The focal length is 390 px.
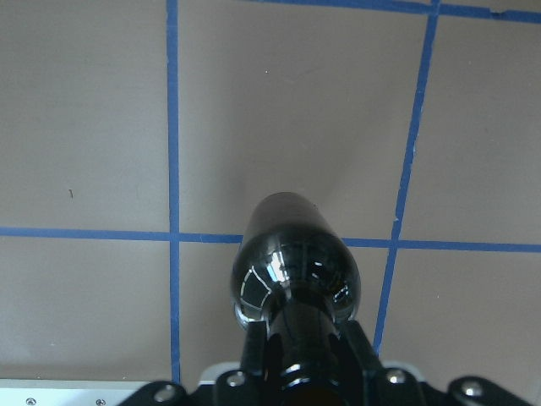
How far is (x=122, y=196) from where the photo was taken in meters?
0.402

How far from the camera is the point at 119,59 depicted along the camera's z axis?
363mm

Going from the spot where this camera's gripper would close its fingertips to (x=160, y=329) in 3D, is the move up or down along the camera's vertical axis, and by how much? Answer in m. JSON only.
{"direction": "down", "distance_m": 0.089}

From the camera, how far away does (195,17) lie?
35.5cm

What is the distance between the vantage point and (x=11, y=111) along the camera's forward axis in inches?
14.60

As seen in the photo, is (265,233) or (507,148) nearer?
(265,233)

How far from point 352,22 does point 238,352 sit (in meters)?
0.381

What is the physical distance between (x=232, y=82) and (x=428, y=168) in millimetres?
221

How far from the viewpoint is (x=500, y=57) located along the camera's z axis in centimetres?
38.1

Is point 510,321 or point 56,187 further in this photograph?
point 510,321

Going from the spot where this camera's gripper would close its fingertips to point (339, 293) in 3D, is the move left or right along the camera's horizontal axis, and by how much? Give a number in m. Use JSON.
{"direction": "right", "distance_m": 0.023}

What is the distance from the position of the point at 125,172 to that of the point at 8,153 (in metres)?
0.113

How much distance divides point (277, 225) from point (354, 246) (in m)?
0.216

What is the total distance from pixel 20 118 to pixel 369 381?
0.397 metres

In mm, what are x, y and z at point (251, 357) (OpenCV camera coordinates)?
(-8, 51, 128)

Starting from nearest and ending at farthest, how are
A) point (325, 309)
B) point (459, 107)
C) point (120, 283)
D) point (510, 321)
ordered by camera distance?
1. point (325, 309)
2. point (459, 107)
3. point (120, 283)
4. point (510, 321)

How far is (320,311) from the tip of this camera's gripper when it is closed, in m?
0.017

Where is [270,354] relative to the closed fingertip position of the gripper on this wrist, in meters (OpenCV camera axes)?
(-0.013, -0.004, -0.020)

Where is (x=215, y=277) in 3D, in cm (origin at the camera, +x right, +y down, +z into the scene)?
(-6.6, 8.4, 43.7)

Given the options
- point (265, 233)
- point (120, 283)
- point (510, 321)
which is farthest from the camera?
point (510, 321)

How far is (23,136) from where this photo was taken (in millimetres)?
379

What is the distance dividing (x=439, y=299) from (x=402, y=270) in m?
0.064

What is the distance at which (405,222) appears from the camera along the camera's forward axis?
42.9 cm

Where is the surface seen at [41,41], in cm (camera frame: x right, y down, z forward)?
(-21.2, -14.7, 35.4)

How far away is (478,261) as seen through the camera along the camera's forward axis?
0.450 m

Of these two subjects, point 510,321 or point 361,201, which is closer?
point 361,201

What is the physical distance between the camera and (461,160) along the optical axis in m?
0.411
